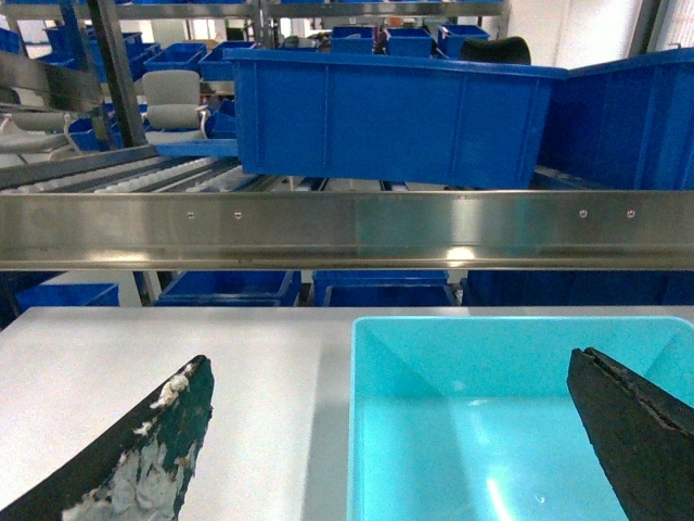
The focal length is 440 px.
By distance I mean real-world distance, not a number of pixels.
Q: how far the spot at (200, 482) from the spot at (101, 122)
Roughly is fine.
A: The distance is about 112 centimeters.
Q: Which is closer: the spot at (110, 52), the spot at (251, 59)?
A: The spot at (251, 59) sits closer.
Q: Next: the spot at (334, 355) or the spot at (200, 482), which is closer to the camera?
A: The closer one is the spot at (200, 482).
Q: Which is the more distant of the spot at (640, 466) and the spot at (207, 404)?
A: The spot at (207, 404), I'd say.
